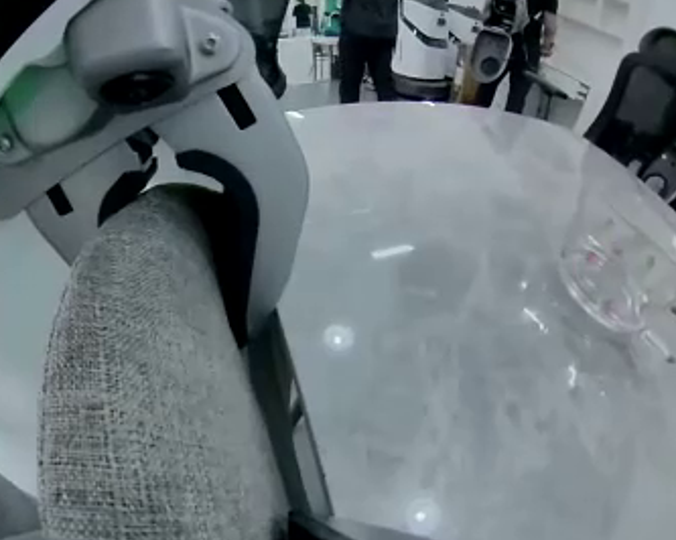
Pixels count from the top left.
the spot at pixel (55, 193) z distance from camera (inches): 3.0
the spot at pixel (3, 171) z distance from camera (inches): 2.4
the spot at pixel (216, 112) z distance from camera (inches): 3.4
